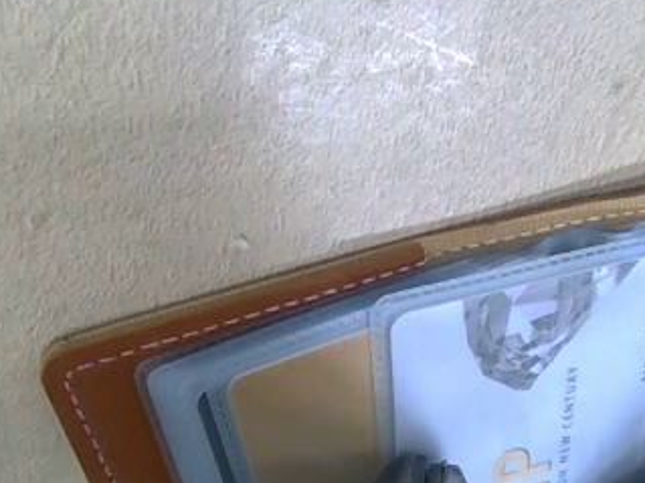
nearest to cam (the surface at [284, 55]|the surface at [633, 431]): The surface at [284, 55].
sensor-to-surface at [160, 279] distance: 128 millimetres.
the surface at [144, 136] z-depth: 116 millimetres.
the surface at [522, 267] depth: 134 millimetres.
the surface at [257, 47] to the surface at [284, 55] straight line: 3 millimetres.
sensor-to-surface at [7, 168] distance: 114 millimetres.
